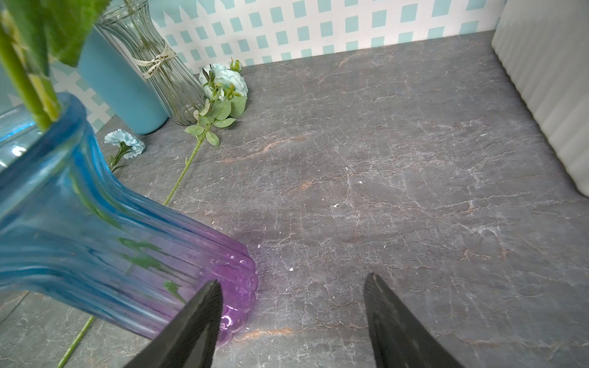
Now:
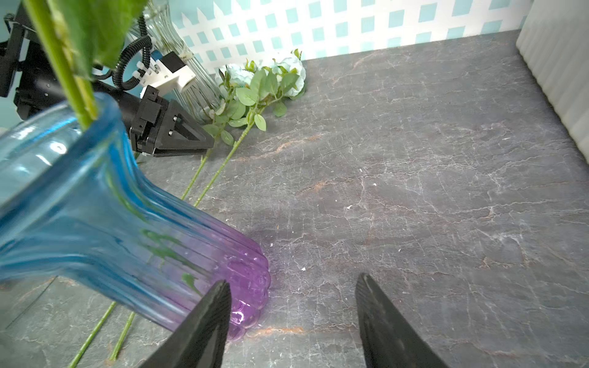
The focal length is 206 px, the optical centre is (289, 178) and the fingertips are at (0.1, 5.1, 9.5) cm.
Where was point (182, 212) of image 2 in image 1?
[161, 217]
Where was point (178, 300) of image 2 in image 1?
[161, 309]
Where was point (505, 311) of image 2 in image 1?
[484, 301]
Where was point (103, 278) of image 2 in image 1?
[74, 291]
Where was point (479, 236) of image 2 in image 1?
[460, 230]
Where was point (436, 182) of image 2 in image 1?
[419, 178]
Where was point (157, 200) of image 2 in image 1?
[132, 205]
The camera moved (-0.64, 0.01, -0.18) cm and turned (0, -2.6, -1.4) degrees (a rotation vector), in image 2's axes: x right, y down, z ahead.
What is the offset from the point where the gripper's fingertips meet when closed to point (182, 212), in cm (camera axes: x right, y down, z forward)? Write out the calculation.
Same point in image 1: (161, 217)
Lens distortion: small
With the camera's turn undone = (161, 217) rotated by (0, 2.6, 1.4) degrees = (173, 213)
Parallax in x = 173 - 182 = -9 px, too small to triangulate
Depth ≈ 14.9 cm
Right of the camera ≈ -7.8 cm
Down from the camera ≈ 2.3 cm
From the fingertips = (right, down, depth) - fingertips = (-7.8, 2.3, 14.9) - (0.1, 5.1, 9.5) = (-7.9, -2.8, 5.4) cm
Between the fingers? no
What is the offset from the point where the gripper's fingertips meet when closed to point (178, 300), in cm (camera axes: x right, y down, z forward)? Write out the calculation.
Same point in image 1: (161, 309)
Lens distortion: small
With the camera's turn undone = (161, 309) rotated by (0, 2.6, 1.4) degrees = (171, 303)
Parallax in x = 171 - 178 = -7 px, too small to triangulate
Depth ≈ 14.6 cm
Right of the camera ≈ -7.9 cm
Down from the camera ≈ 8.1 cm
From the fingertips = (right, down, depth) - fingertips = (-7.9, 8.1, 14.6) - (0.1, 5.1, 9.5) = (-8.0, 3.0, 5.1) cm
Between the fingers? no
